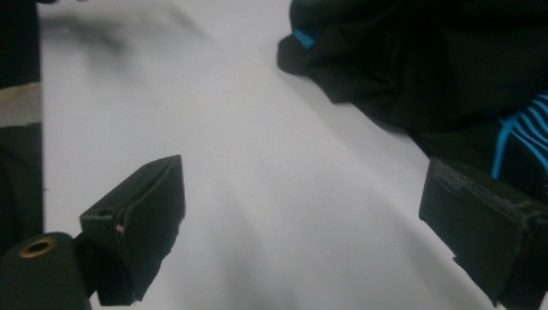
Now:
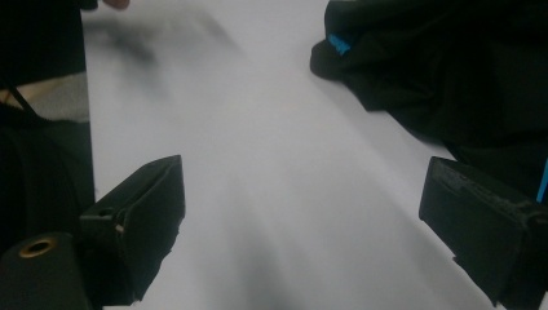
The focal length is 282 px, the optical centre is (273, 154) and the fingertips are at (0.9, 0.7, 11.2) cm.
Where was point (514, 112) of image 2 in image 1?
[467, 95]
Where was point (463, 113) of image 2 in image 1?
[422, 100]
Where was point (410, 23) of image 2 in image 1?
[369, 14]
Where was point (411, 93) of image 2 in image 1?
[374, 84]
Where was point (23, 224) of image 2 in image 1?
out of view
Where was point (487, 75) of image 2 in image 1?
[442, 61]
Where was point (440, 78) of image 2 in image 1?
[399, 67]
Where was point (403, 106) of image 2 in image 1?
[367, 97]
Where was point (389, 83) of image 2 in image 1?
[353, 75]
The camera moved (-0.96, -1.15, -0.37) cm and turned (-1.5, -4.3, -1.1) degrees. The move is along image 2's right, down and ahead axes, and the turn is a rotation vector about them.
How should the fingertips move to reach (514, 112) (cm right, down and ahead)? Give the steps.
In image 1: (467, 95)
Lens distortion: small
With the camera's turn undone = (467, 95) rotated by (1.5, 4.3, 1.1) degrees = (503, 88)
Shift in y = 88 - 112 = -24 px
Pixels from centre = 88 - 154 = -66 px
Depth = (focal length · move down - pixels from centre · move ahead) / shift = (282 · (-1.15) - (-66) · (-0.37)) / (-24) = (-324.3 - 24.42) / (-24) = -348.72 / (-24) = 14.5 cm
Right of the camera = (x - centre x) · depth / focal length = (514 - 273) · 14.5 / 282 = 12.4 cm
Down from the camera = (y - centre y) · depth / focal length = (112 - 154) · 14.5 / 282 = -2.2 cm
From the fingertips = (right, down, depth) - fingertips = (12.4, -2.2, 14.5) - (0.9, 0.7, 11.2) = (11.5, -2.9, 3.3) cm
Is that point where the fingertips would close? no
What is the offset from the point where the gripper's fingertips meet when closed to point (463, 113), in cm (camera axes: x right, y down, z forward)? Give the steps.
In image 1: (422, 100)
Lens distortion: small
With the camera's turn undone = (422, 100) rotated by (1.5, 4.3, 1.1) degrees = (452, 93)
Shift in y = 93 - 113 = -20 px
Pixels from centre = 93 - 154 = -61 px
Depth = (focal length · move down - pixels from centre · move ahead) / shift = (282 · (-1.15) - (-61) · (-0.37)) / (-20) = (-324.3 - 22.57) / (-20) = -346.87 / (-20) = 17.3 cm
Right of the camera = (x - centre x) · depth / focal length = (463 - 273) · 17.3 / 282 = 11.7 cm
Down from the camera = (y - centre y) · depth / focal length = (113 - 154) · 17.3 / 282 = -2.5 cm
From the fingertips = (right, down, depth) - fingertips = (11.7, -2.5, 17.3) - (0.9, 0.7, 11.2) = (10.8, -3.2, 6.1) cm
Is that point where the fingertips would close? no
